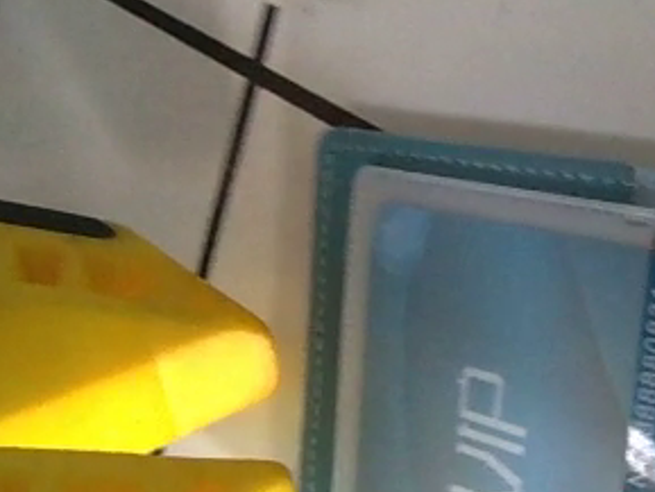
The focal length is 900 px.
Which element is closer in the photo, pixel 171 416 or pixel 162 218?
pixel 171 416

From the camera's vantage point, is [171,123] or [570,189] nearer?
[570,189]

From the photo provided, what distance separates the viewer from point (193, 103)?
18.6cm

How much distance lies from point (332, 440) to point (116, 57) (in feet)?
0.322

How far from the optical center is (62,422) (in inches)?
6.31

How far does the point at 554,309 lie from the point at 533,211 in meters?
0.014

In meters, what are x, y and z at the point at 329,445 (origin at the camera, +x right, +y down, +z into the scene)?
(0.001, 0.035, 0.160)

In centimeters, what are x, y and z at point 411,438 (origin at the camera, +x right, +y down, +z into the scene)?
(1.4, 3.1, 14.3)

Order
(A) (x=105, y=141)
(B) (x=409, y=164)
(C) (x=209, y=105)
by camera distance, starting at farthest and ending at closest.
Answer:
(A) (x=105, y=141)
(C) (x=209, y=105)
(B) (x=409, y=164)

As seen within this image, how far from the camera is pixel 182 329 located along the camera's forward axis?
0.152m

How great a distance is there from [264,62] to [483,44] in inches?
1.95

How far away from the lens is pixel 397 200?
0.143 m

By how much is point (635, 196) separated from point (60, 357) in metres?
0.095

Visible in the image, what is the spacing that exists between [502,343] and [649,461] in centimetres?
2.7

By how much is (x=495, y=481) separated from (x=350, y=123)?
6.5cm

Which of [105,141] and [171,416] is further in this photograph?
[105,141]

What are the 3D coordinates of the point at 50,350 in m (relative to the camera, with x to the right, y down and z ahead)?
(-0.044, 0.017, 0.151)

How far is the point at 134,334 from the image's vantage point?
5.95 inches

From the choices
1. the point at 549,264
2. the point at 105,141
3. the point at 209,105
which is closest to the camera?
the point at 549,264

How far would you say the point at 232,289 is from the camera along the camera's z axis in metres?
0.182

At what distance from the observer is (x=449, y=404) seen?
0.136 metres

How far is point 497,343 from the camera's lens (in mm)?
129

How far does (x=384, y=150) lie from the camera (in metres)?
0.148
